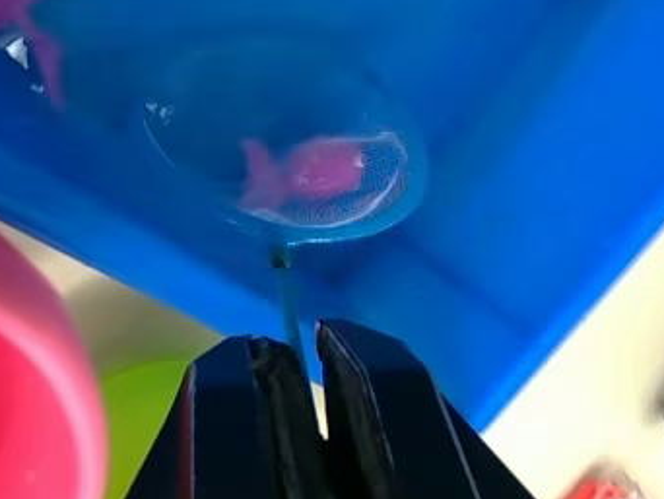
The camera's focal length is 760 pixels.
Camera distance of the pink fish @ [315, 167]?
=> 20.4 centimetres
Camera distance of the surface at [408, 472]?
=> 6.3 centimetres
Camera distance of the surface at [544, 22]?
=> 24.3 centimetres
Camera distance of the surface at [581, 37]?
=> 25.0 centimetres
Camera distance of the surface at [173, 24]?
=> 17.2 centimetres
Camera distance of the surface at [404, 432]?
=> 6.7 centimetres
